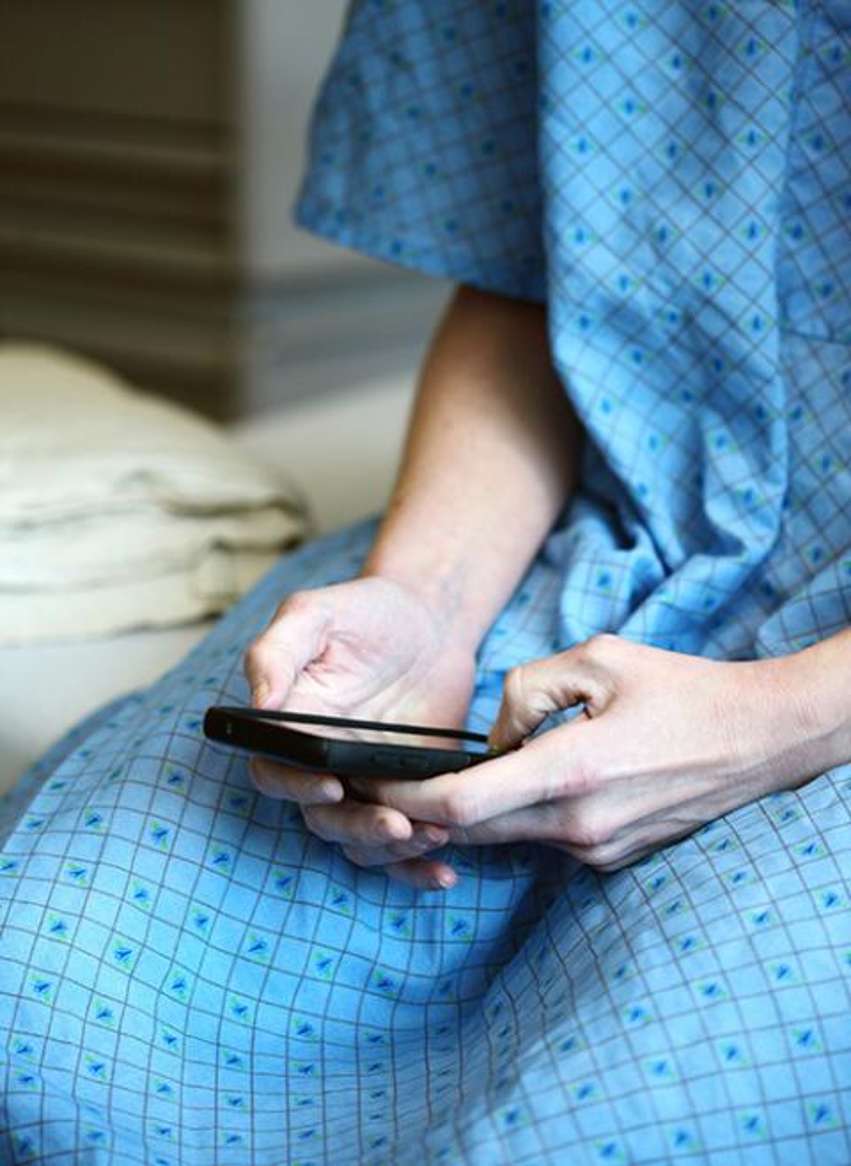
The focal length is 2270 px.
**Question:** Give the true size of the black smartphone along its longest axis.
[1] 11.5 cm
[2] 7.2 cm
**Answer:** 1

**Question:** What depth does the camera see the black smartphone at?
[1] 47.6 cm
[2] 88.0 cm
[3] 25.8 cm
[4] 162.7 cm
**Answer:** 2

